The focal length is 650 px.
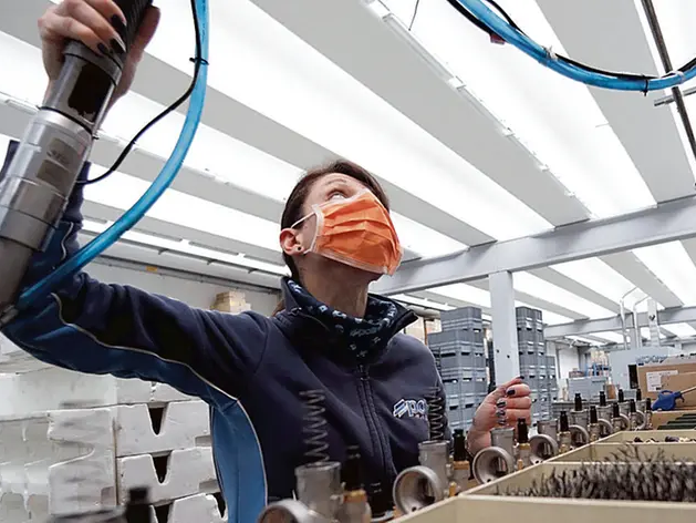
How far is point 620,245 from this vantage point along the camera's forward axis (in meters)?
5.78

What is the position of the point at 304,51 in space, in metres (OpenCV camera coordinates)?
(-0.20, -0.98, 3.02)

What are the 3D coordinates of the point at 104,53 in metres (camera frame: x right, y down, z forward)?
(-0.20, -0.17, 0.53)

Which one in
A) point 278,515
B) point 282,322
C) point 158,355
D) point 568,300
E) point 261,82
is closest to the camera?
point 278,515

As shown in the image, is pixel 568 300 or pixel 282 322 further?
pixel 568 300

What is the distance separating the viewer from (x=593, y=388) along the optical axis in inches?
305

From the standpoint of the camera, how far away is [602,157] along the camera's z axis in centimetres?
466

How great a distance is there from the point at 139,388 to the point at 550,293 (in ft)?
25.4

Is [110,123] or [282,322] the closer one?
[282,322]

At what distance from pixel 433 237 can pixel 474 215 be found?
0.75m

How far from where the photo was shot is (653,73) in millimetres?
3380

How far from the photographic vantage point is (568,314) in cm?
1113

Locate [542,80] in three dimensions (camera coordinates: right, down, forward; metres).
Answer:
(1.01, -0.94, 3.44)

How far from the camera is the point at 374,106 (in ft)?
11.8

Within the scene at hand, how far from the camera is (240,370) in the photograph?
1.01 m

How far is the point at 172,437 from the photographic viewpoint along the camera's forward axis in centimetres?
252

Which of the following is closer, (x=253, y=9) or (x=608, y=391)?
(x=253, y=9)

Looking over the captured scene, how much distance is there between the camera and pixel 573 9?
2813mm

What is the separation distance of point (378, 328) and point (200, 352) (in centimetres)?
33

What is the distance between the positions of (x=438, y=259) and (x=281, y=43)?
4200 millimetres

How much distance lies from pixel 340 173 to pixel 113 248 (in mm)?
4836

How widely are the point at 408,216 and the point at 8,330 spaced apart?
4.77 m

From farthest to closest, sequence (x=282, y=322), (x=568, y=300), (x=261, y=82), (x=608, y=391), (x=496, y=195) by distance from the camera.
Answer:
(x=568, y=300) → (x=496, y=195) → (x=608, y=391) → (x=261, y=82) → (x=282, y=322)
